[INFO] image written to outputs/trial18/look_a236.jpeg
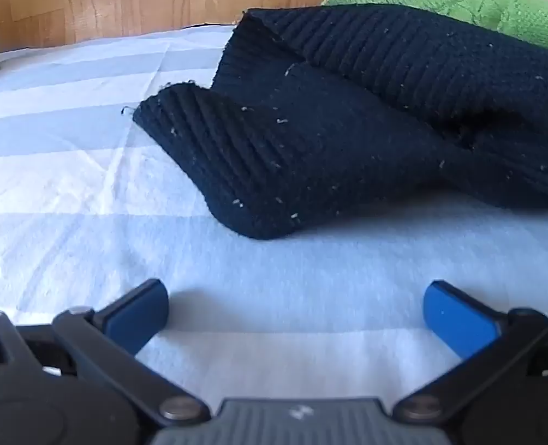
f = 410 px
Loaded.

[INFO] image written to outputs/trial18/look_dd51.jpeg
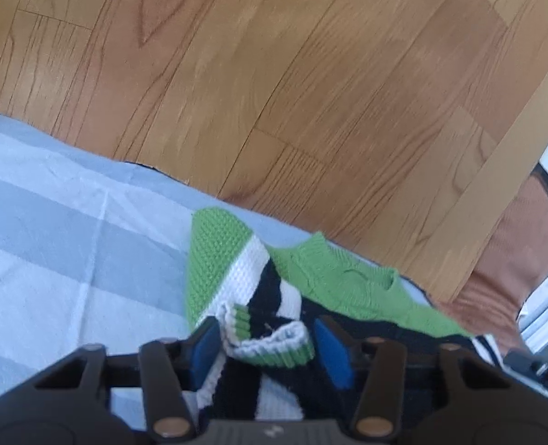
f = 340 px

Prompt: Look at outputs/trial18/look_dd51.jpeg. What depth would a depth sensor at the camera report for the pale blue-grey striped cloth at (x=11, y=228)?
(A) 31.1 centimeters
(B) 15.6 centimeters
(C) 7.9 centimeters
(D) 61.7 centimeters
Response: (B) 15.6 centimeters

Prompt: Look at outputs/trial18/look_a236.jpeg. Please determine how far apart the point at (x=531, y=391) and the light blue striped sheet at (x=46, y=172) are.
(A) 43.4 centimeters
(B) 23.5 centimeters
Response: (B) 23.5 centimeters

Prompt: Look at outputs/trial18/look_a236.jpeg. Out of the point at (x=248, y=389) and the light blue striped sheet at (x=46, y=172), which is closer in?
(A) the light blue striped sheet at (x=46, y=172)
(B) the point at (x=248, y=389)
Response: (B) the point at (x=248, y=389)

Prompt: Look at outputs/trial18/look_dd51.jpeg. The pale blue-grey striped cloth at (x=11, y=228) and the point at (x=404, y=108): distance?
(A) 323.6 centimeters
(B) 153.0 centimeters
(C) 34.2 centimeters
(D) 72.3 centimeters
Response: (C) 34.2 centimeters

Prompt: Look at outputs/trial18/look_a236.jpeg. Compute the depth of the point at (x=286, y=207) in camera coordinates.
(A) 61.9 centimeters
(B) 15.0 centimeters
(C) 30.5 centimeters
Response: (B) 15.0 centimeters

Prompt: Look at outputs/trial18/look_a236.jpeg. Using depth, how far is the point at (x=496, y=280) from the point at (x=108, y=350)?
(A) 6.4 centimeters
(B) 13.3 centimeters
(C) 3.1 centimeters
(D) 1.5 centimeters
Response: (B) 13.3 centimeters

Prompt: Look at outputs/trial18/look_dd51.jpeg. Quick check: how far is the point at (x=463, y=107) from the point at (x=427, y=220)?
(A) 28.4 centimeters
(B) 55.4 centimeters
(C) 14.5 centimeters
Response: (C) 14.5 centimeters

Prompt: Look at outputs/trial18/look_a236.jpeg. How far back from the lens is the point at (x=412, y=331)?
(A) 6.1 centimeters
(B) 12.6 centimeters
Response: (B) 12.6 centimeters

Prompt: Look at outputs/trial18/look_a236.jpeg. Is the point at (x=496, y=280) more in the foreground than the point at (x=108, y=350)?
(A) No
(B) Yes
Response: (A) No

